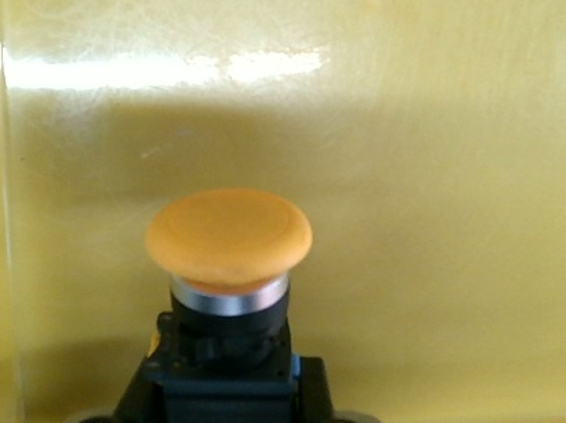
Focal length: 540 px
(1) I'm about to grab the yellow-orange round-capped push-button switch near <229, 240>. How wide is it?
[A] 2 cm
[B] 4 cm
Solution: B
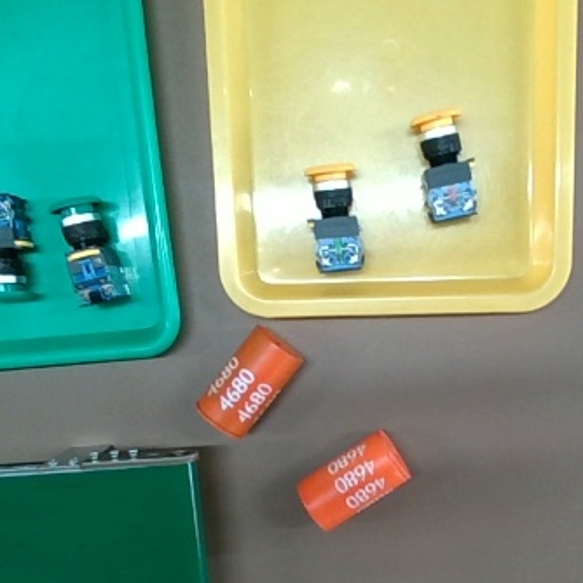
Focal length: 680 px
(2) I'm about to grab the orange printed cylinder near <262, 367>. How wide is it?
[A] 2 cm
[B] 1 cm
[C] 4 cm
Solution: C
